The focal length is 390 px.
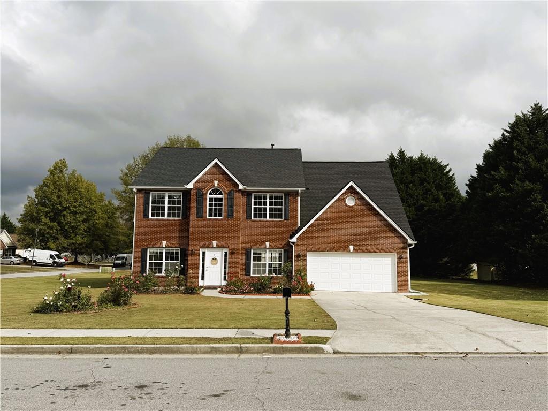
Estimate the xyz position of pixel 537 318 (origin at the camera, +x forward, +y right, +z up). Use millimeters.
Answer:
(12664, 8516, -3647)

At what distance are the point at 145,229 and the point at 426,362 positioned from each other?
19.0 metres

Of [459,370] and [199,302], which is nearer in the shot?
[459,370]

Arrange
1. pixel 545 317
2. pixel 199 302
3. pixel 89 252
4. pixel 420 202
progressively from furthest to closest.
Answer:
pixel 89 252 → pixel 420 202 → pixel 199 302 → pixel 545 317

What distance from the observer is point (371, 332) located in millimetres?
10305

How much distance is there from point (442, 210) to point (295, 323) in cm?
3352

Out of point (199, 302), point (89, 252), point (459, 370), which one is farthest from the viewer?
point (89, 252)

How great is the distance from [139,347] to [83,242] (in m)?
52.6

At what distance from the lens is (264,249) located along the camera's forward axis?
23.2 meters

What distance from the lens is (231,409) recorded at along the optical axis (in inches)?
207

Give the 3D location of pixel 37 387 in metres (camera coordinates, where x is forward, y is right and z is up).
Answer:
(6.10, -3.69, -2.84)

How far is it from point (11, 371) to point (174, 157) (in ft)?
68.6

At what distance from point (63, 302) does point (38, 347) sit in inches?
187

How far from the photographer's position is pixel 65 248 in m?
55.3

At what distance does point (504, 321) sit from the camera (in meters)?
12.0

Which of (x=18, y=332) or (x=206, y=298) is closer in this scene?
(x=18, y=332)

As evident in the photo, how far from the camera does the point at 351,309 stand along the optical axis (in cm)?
1469

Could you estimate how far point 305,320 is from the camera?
38.5ft

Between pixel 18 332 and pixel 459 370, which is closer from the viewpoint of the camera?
pixel 459 370

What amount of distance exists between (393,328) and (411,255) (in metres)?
32.1

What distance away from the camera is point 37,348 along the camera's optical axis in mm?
8297

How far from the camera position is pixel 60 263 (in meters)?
51.6

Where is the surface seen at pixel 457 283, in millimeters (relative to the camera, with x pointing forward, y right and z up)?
(31297, 14708, -6273)
